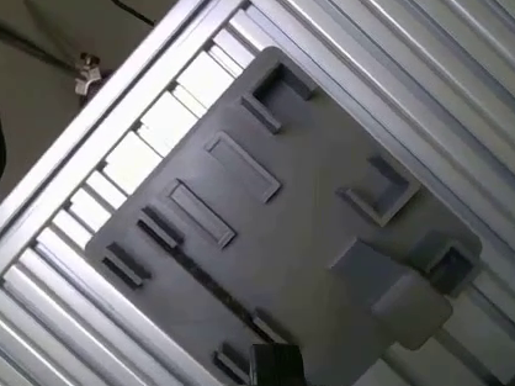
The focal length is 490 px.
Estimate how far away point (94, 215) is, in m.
0.363
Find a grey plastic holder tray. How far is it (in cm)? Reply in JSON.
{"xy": [266, 232], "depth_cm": 35.2}
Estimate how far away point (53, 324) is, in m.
0.370
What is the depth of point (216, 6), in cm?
35.0
